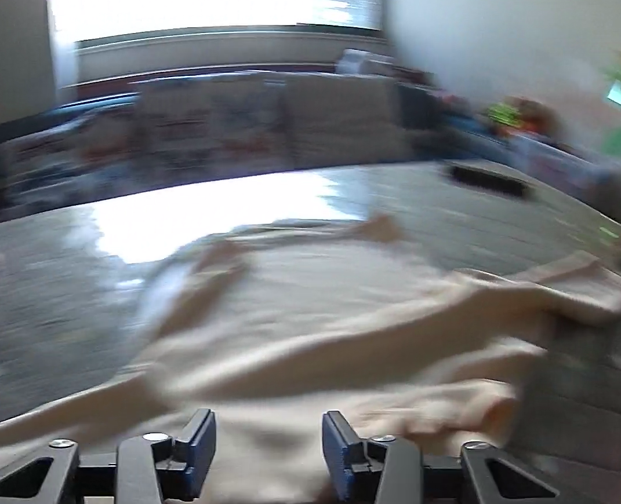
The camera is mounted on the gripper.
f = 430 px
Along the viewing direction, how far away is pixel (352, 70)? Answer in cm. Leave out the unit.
264.4

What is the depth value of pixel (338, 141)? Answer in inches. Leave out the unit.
76.2

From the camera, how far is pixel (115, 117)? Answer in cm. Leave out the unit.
161.4

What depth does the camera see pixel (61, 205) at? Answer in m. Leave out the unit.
1.449

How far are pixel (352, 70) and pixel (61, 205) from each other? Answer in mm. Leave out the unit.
1981

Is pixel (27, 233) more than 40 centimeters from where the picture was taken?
yes

